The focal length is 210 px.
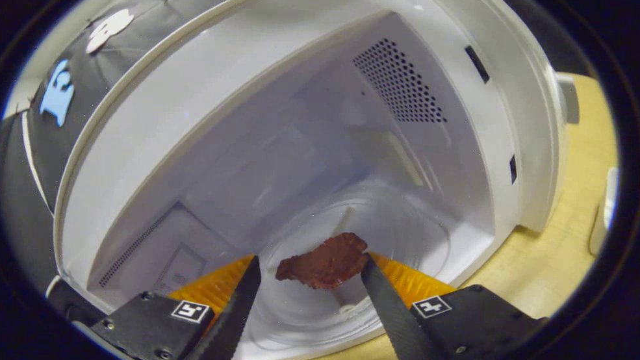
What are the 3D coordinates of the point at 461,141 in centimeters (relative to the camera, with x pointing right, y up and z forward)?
(8.2, 2.4, 9.8)

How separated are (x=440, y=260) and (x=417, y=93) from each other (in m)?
0.142

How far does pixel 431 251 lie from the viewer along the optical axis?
0.152 meters

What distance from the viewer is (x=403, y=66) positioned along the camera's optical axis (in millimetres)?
90

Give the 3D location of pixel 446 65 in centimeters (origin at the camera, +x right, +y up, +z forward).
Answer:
(6.0, 5.7, 6.8)

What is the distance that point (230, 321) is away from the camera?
69 mm

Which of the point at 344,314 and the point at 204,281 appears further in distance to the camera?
the point at 344,314

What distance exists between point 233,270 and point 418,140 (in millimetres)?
162

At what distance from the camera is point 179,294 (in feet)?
0.246

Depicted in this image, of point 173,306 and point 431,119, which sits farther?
point 431,119

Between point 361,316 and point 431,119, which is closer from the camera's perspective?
point 431,119

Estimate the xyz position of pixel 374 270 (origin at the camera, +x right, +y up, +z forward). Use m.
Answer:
(0.037, -0.067, 0.124)

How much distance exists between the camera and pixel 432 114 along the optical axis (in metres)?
0.103

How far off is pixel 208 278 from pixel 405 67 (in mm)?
177

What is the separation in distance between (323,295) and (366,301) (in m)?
0.048

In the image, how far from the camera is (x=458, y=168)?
11.6cm

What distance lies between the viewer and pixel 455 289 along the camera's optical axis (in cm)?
8.1

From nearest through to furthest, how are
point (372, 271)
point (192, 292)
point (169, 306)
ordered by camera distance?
point (169, 306), point (192, 292), point (372, 271)

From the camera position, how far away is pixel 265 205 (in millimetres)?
298

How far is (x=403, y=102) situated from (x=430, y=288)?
0.125 metres

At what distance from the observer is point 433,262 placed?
0.142 meters

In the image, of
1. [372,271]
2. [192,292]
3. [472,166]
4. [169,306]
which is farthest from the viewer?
[372,271]

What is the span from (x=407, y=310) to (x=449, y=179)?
4.17 inches
